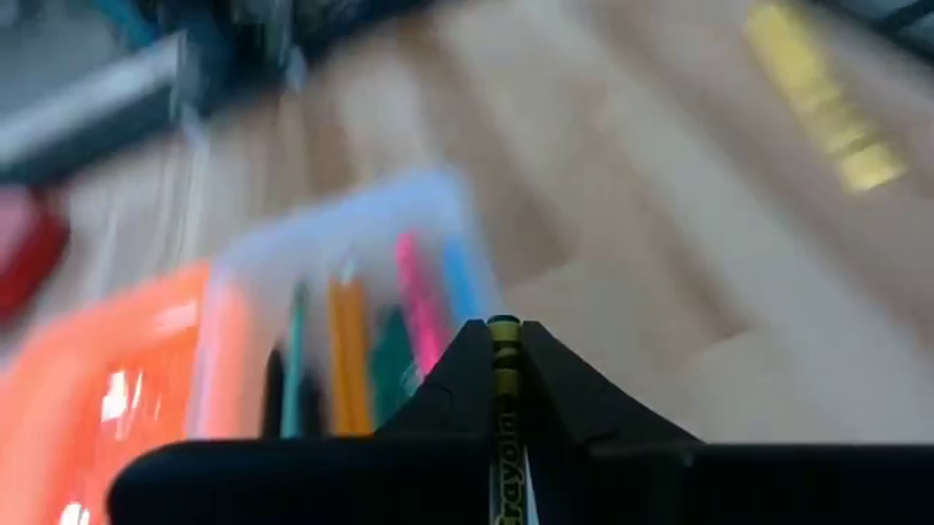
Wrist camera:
the tray at pixel (365, 336) horizontal offset from tool tip ... left: 6.1 centimetres
the tray at pixel (365, 336) distance from lens ... 22.7 centimetres
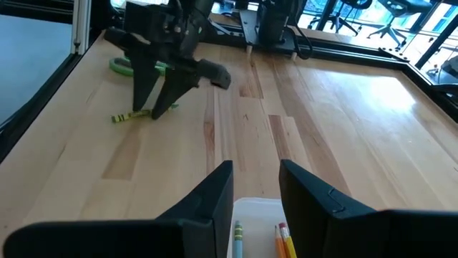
the crayon at pixel (129, 115) horizontal offset from tool tip ... left: 15.2 centimetres
the crayon at pixel (129, 115) distance from lens ... 31.4 centimetres
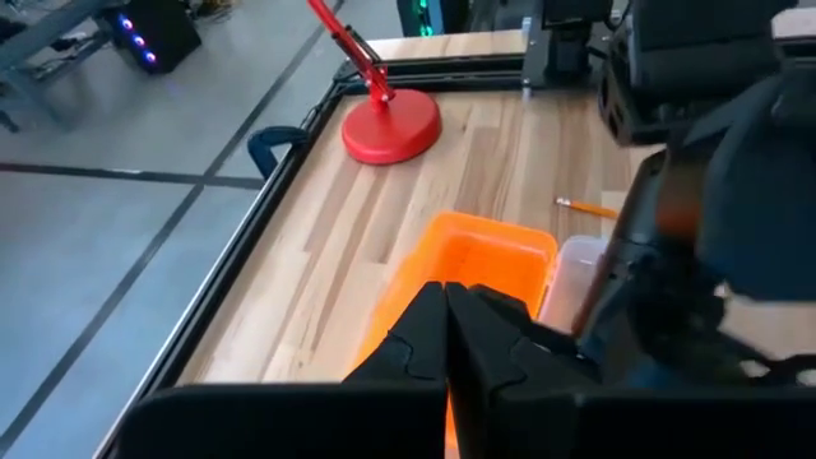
the lid at pixel (478, 260) horizontal offset from tool tip ... right: 6.1 centimetres
the lid at pixel (478, 260) distance from lens ... 44.0 centimetres
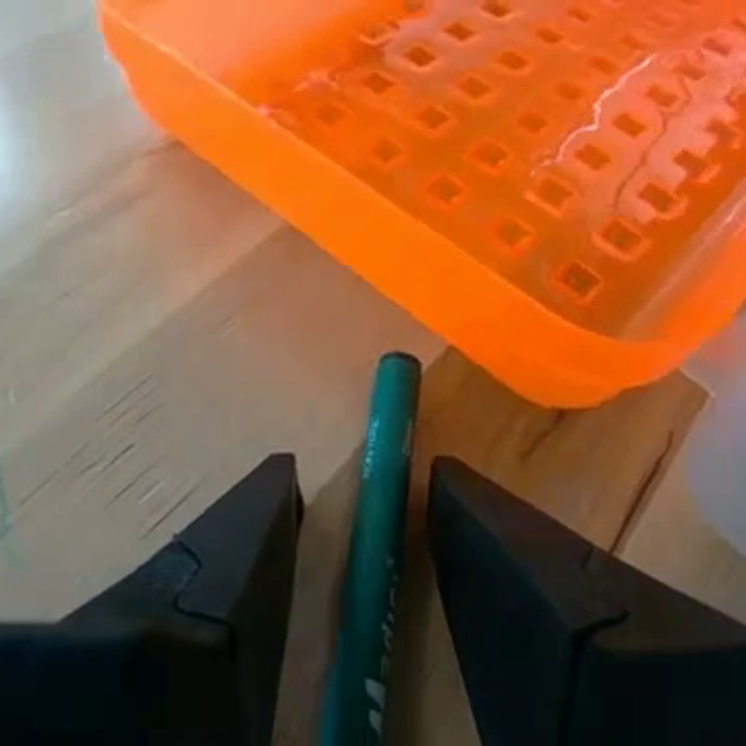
the green pencil distance from lens ... 10.0 centimetres
